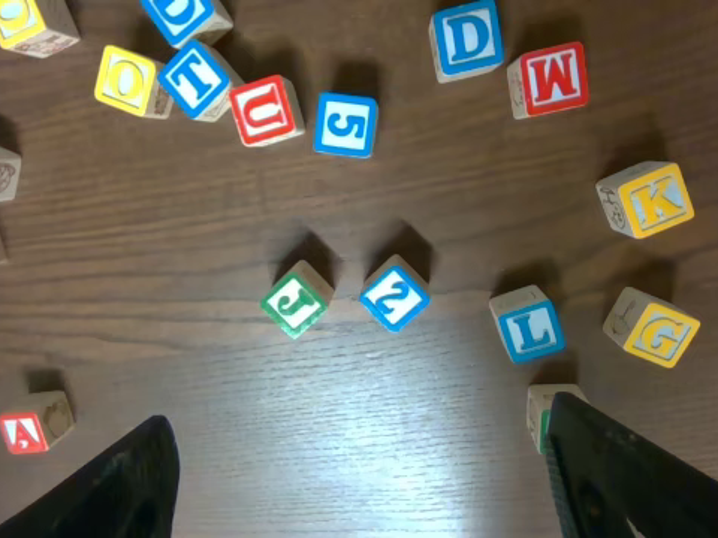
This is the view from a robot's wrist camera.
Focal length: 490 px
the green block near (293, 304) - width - 3.0 centimeters
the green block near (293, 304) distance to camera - 27.8 centimeters
